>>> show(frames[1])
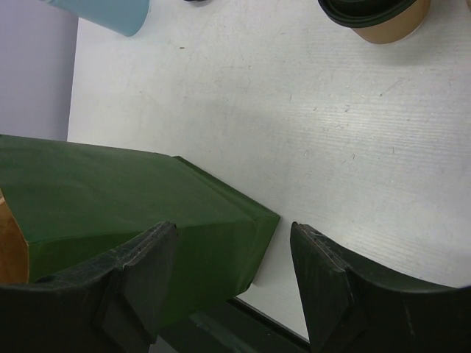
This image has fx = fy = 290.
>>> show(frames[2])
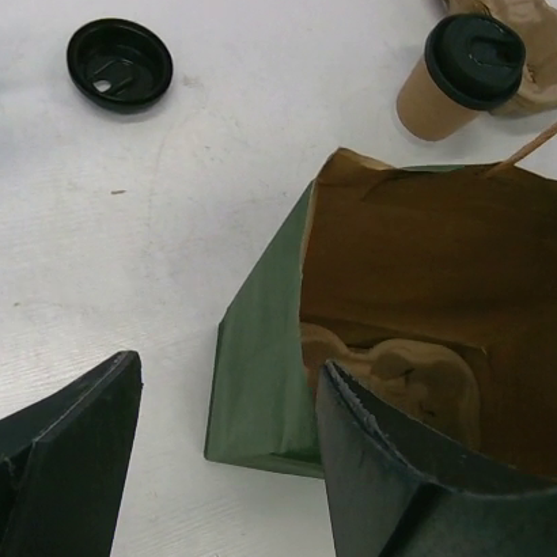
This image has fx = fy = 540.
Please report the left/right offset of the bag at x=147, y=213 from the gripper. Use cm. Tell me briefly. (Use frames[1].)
Estimate: 6.7 centimetres to the left.

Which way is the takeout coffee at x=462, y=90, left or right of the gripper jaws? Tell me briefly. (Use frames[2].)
Easy: right.

